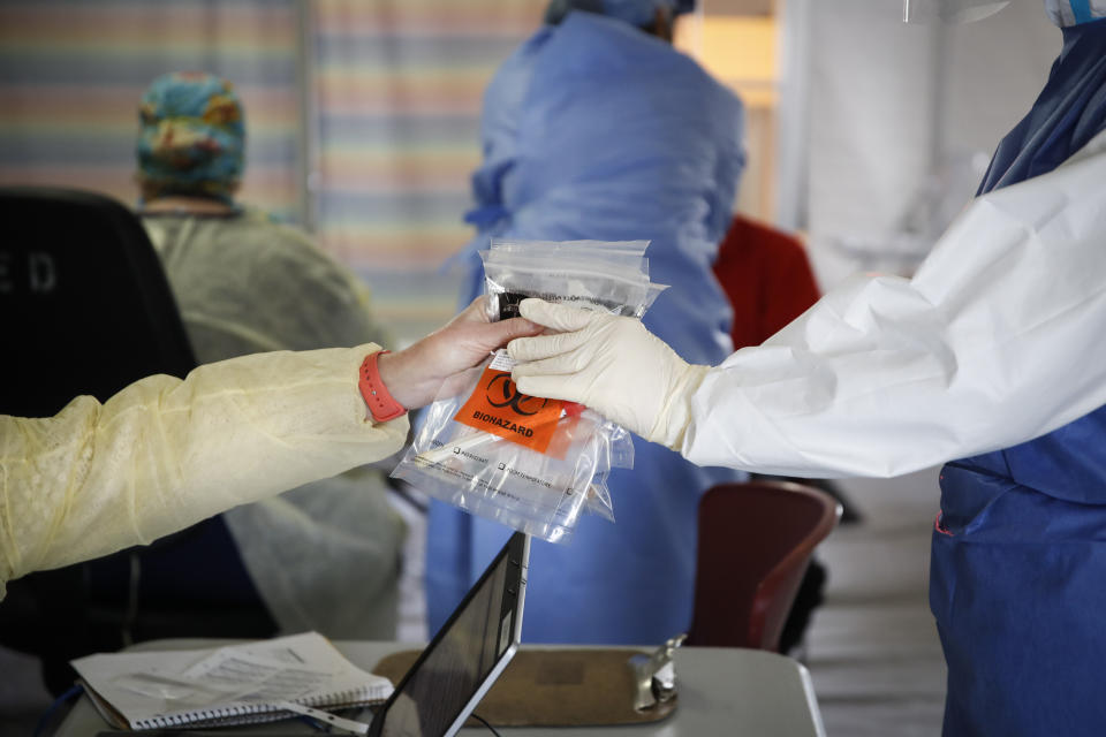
Query: How wide should I open the fingers to get around the white latex glove?
Result: ~0.08 metres.
Query: How long is the specimen swab in bag?
Result: ~0.26 metres.
Query: The specimen swab in bag — how wide is it in reality?
Result: ~0.16 metres.
Query: Which is at a greater distance from the camera, the seated person at 270,312 or the pink wristband?
Result: The seated person.
